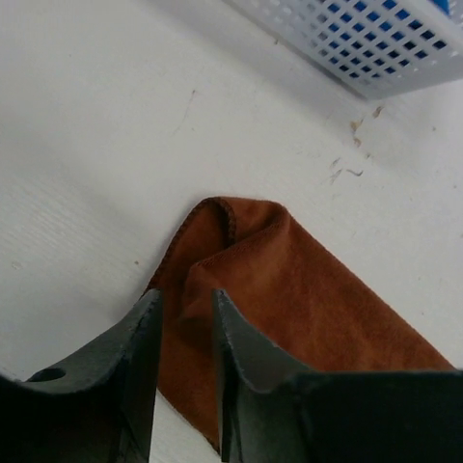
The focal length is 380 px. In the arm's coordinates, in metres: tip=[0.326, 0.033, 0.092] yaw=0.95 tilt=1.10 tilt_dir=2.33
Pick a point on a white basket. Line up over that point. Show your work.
White basket: pixel (386, 47)
Where the gripper would land: (145, 303)
Offset right in the picture ≈ 0.143 m
Offset up in the picture ≈ 0.168 m
Picture right, in the arm's axes = (cos(yaw), sin(yaw)) = (cos(0.95), sin(0.95)) = (0.582, 0.813)
Picture up, in the arm's axes = (-sin(yaw), cos(yaw)) = (-0.813, 0.582)
Move = offset right * picture right + offset up * picture up = 0.143 * (0.582, 0.813) + 0.168 * (-0.813, 0.582) = (-0.053, 0.214) m
Goal = tip + move = (0.326, 0.033) + (-0.053, 0.214) = (0.273, 0.247) m
Distance to move = sqrt((-0.053)^2 + 0.214^2) = 0.220 m
Lined up before the move (within 0.02 m)? 0.220 >= 0.02, so no
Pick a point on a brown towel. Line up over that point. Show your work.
Brown towel: pixel (242, 246)
Where the gripper would land: (145, 303)
Offset right in the picture ≈ 0.058 m
Offset up in the picture ≈ 0.037 m
Picture right, in the arm's axes = (cos(yaw), sin(yaw)) = (cos(0.95), sin(0.95)) = (0.582, 0.813)
Picture up, in the arm's axes = (-sin(yaw), cos(yaw)) = (-0.813, 0.582)
Move = offset right * picture right + offset up * picture up = 0.058 * (0.582, 0.813) + 0.037 * (-0.813, 0.582) = (0.004, 0.069) m
Goal = tip + move = (0.326, 0.033) + (0.004, 0.069) = (0.330, 0.102) m
Distance to move = sqrt(0.004^2 + 0.069^2) = 0.069 m
Lined up before the move (within 0.02 m)? 0.069 >= 0.02, so no
